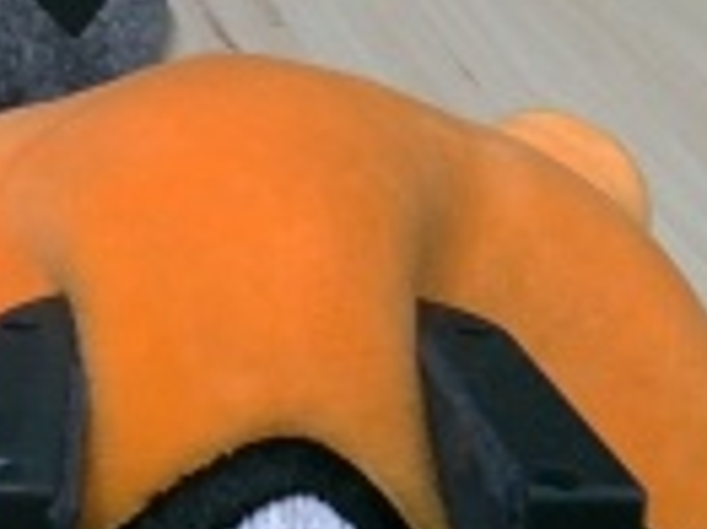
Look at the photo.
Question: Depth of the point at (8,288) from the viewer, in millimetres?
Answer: About 106 millimetres from the camera.

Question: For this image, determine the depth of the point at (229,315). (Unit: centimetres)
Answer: 8.7 centimetres.

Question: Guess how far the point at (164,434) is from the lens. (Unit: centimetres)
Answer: Looks like 8.1 centimetres.

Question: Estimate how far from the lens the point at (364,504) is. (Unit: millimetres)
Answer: Around 80 millimetres.

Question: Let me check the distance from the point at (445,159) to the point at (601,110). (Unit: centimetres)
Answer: About 36.1 centimetres, straight-line.

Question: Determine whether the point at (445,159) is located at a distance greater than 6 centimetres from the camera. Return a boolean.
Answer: true

